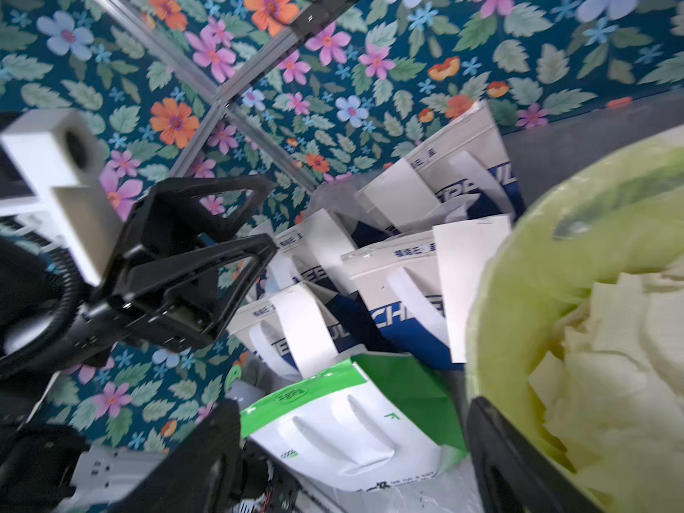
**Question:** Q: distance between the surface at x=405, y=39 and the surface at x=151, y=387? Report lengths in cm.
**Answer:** I'd say 94.2 cm.

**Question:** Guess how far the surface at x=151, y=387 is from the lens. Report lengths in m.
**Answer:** 0.746 m, roughly.

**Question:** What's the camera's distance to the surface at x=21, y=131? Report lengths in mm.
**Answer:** Estimated at 136 mm.

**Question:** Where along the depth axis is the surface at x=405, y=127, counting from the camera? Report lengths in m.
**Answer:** The camera is 0.701 m from the surface at x=405, y=127.

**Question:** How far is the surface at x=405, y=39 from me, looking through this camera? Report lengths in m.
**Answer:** Estimated at 0.530 m.

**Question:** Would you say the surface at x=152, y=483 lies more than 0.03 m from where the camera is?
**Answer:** Yep

